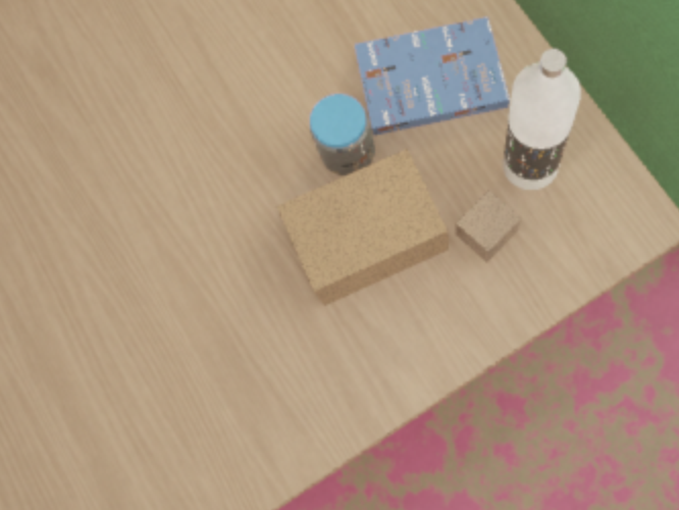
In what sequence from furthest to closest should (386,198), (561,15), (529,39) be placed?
(561,15), (529,39), (386,198)

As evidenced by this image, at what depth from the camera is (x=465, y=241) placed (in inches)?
47.45

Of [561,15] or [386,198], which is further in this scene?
[561,15]

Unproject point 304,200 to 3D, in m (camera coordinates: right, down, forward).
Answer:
(-0.048, -0.078, 1.173)

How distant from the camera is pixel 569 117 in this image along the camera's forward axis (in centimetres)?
101.2

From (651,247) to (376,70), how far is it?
1.689 feet

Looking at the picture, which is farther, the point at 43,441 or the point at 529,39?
the point at 529,39

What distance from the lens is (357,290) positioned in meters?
1.216

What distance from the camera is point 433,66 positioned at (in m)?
1.281

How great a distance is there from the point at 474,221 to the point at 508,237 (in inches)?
2.64

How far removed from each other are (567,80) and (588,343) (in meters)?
0.905

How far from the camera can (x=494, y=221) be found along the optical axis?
1.159 m

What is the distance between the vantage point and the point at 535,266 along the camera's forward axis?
1190 mm

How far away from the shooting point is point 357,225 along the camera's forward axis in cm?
115.1

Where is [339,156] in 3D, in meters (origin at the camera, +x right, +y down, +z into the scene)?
(0.002, -0.146, 1.197)

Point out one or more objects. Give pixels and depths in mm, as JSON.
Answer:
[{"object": "book", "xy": [431, 76], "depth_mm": 1276}, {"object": "box", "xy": [363, 227], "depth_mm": 1148}, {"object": "jar", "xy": [341, 133], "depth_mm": 1170}]

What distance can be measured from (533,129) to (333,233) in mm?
317

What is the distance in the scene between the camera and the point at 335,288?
3.809 feet
